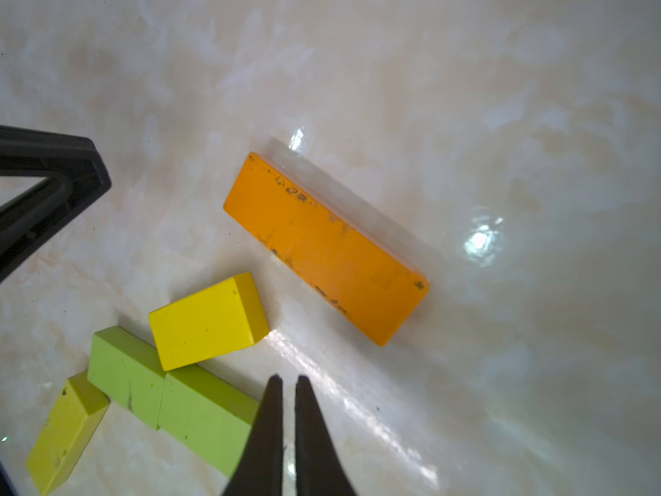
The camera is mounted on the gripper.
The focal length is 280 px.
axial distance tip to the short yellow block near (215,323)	4 centimeters
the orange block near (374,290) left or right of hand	right
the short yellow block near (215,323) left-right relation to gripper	left
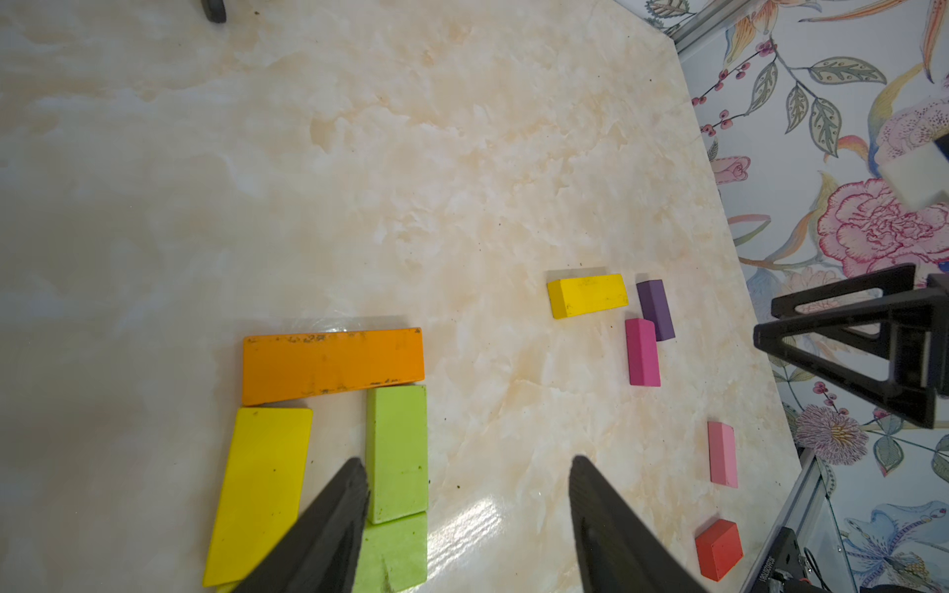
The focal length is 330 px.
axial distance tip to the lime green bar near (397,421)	6 centimeters
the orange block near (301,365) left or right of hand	left
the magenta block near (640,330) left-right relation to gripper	right
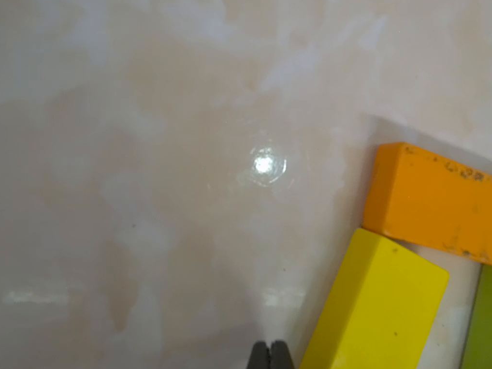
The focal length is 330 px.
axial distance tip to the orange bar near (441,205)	3 centimeters
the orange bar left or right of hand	right
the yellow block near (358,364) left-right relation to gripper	right
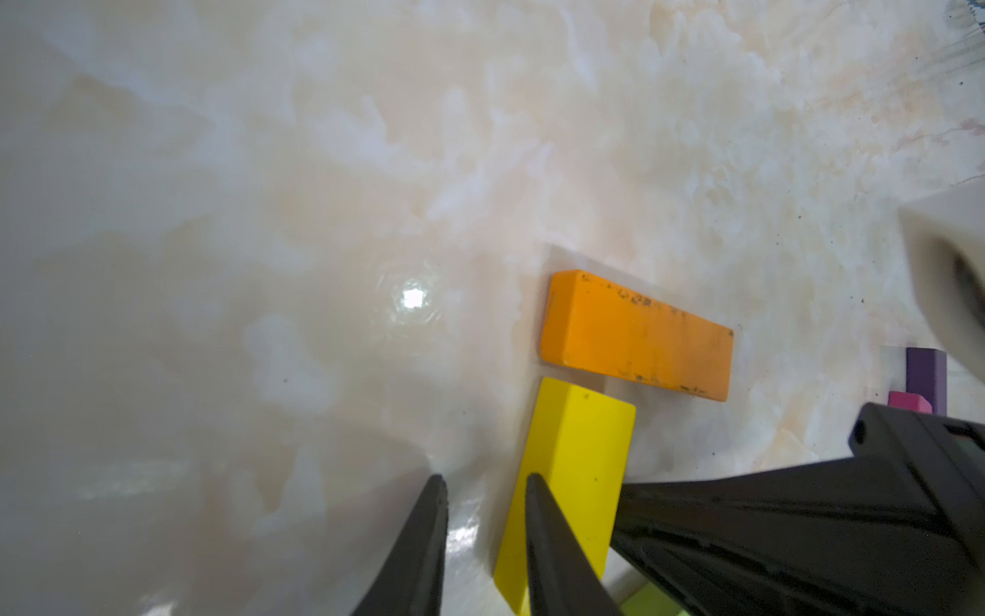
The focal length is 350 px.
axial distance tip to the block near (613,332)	3 centimeters
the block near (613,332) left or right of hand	right
